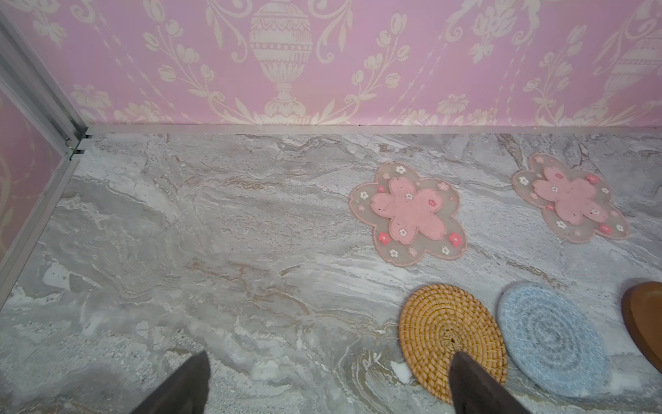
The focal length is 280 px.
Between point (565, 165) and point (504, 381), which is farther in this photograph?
point (565, 165)

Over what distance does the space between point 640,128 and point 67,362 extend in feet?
2.938

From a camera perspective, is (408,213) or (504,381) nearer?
(504,381)

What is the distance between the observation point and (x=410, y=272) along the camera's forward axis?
323 millimetres

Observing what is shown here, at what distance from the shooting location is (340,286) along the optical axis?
30.6 centimetres

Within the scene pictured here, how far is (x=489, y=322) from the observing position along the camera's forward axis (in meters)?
0.295

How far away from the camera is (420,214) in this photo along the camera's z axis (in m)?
0.368

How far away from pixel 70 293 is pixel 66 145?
0.802 feet

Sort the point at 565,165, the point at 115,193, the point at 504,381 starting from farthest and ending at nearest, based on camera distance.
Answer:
1. the point at 565,165
2. the point at 115,193
3. the point at 504,381

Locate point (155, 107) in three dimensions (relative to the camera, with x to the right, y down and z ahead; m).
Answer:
(-0.267, -0.142, 0.422)

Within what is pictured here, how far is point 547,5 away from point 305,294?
1.502 ft

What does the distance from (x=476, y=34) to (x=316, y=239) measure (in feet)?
1.115

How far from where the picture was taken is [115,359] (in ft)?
0.816

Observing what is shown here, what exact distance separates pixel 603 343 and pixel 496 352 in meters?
0.127

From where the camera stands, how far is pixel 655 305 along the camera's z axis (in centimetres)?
31.7

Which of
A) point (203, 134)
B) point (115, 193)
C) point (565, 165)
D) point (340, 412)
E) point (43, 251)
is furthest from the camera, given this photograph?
point (565, 165)

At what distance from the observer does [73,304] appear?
0.270 m

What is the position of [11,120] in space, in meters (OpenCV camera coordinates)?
(-0.402, -0.102, 0.346)

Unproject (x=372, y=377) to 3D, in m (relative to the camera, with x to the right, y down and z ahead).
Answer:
(0.039, 0.149, 0.260)

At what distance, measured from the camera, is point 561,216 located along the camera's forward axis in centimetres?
38.9

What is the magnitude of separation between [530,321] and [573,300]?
72 millimetres

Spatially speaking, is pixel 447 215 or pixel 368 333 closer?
pixel 368 333

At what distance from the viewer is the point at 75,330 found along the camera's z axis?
0.258 meters
